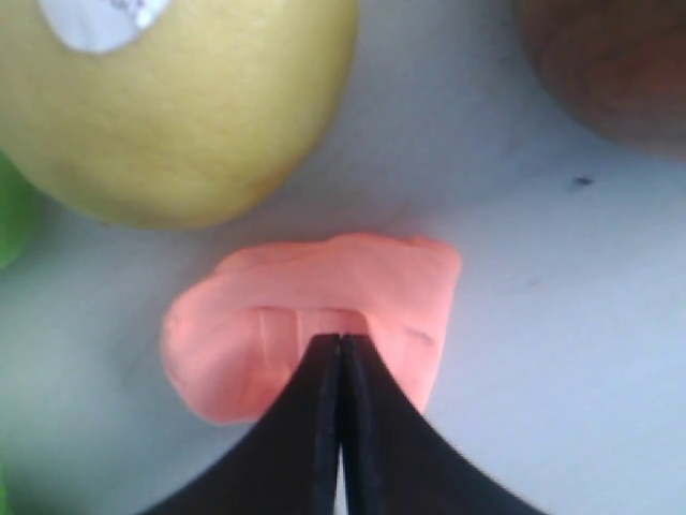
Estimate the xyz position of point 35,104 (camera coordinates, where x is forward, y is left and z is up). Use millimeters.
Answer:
(71, 40, 17)

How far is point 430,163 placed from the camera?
0.130 meters

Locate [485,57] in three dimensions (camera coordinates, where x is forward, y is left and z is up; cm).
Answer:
(12.3, -3.4, 4.1)

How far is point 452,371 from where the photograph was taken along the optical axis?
0.148m

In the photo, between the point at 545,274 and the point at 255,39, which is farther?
the point at 545,274

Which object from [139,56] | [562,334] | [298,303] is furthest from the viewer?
[562,334]

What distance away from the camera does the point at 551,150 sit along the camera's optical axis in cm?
13.1

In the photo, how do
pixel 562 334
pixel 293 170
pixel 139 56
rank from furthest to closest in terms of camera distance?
pixel 562 334 > pixel 293 170 > pixel 139 56

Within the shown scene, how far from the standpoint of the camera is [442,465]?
7.0cm

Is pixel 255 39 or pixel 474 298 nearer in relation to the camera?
pixel 255 39

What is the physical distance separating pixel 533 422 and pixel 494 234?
5.9cm

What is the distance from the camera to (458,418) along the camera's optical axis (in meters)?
0.153

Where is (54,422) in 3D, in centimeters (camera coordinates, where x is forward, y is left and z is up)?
(14.7, 7.9, -5.2)

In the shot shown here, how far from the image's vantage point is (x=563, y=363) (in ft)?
0.488

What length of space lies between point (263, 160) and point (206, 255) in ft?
0.194

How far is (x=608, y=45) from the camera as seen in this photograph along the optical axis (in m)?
0.077

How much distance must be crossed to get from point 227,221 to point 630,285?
10.8 cm

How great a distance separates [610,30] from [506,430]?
0.385ft

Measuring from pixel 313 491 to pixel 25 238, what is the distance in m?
0.090

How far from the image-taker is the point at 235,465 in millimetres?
68

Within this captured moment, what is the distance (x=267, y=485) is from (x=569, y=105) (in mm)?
81

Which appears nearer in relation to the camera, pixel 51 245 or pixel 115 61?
pixel 115 61

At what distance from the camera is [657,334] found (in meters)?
0.147
